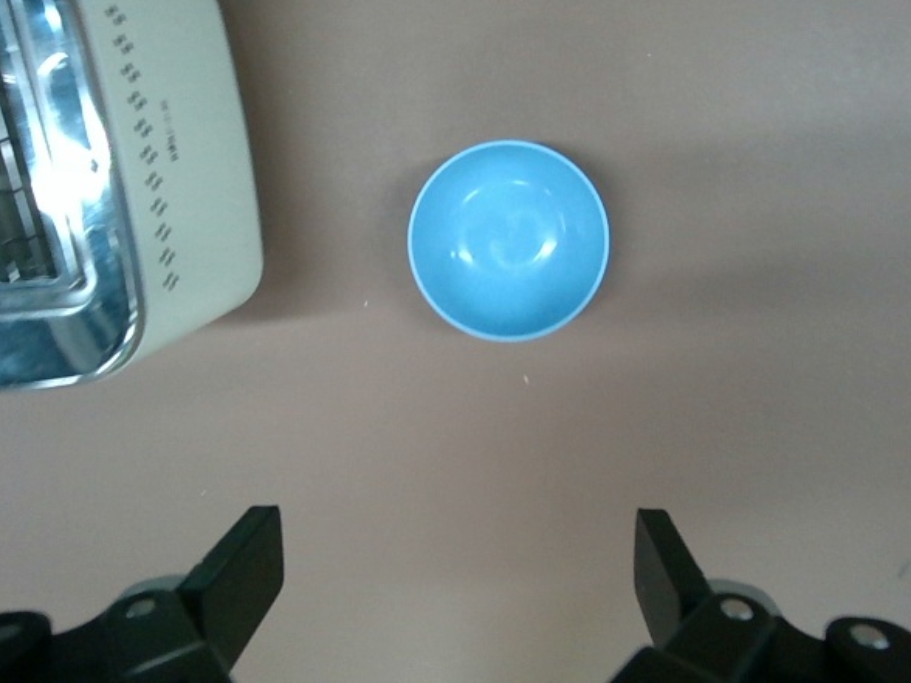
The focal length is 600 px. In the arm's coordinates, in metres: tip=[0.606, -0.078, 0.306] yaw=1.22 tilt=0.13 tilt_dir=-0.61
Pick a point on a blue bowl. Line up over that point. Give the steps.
Blue bowl: pixel (510, 222)
Where the gripper would land: (493, 326)
Error right in the image: about 0.013 m
Error up in the image: about 0.071 m
Image right, in the arm's axes = (cos(yaw), sin(yaw)) = (cos(1.22), sin(1.22)) = (0.344, 0.939)
Image up, in the arm's axes = (-sin(yaw), cos(yaw)) = (-0.939, 0.344)
Move = error right * image right + error up * image up = 0.013 * (0.344, 0.939) + 0.071 * (-0.939, 0.344) = (-0.062, 0.037) m
Target = tip + move = (0.606, -0.078) + (-0.062, 0.037) = (0.544, -0.041) m
Distance to move = sqrt((-0.062)^2 + 0.037^2) = 0.072 m
Already lined up (within 0.02 m)? 0.072 >= 0.02, so no
